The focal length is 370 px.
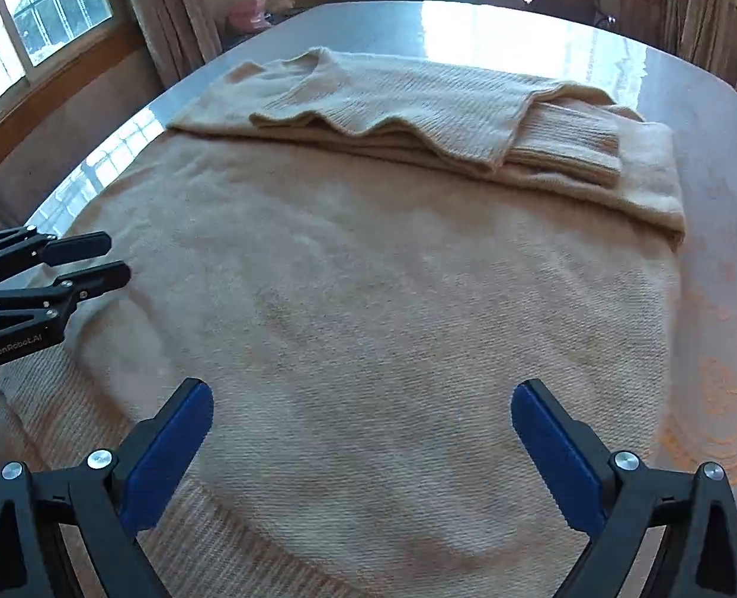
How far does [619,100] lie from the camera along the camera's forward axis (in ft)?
0.90

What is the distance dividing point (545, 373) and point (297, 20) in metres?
0.78

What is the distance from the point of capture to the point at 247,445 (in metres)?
0.15

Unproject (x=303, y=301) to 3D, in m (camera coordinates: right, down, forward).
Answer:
(-0.034, 0.001, 0.188)

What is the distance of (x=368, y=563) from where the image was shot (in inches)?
4.46

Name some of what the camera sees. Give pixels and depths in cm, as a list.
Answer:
- hem (259, 559): 11.7 cm
- sleeves (413, 115): 23.7 cm
- beige sweater (366, 310): 18.0 cm

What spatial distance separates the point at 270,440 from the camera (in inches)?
5.83

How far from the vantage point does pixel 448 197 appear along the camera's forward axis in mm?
216

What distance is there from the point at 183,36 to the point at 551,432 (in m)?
2.03

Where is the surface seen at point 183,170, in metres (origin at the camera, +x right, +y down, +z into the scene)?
(-0.164, -0.112, 0.277)

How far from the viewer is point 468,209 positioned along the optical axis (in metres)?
0.21

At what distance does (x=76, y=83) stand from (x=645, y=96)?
6.605ft

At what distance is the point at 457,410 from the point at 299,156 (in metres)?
0.21

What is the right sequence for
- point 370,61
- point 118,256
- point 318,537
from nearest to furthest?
point 318,537 < point 118,256 < point 370,61

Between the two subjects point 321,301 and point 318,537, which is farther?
point 321,301

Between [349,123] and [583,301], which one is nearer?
[583,301]

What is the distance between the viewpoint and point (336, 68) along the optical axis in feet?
1.02

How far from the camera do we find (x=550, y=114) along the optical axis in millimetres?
233
